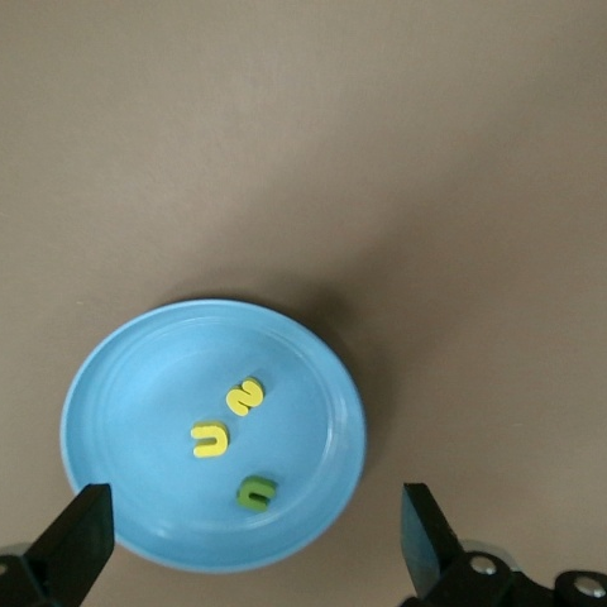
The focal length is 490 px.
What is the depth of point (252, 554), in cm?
34.7
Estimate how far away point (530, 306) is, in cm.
33.0
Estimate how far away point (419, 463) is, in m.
0.355
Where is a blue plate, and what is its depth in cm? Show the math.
Pixel: (161, 376)
Opposite edges: (123, 327), (308, 543)
Apparent span = √((308 − 123)² + (543 − 327)²) = 284 px
Physical span ≈ 19.6 cm
Distance from the camera = focal length × physical span ÷ apparent span = 490 × 19.6 ÷ 284 = 33.8 cm
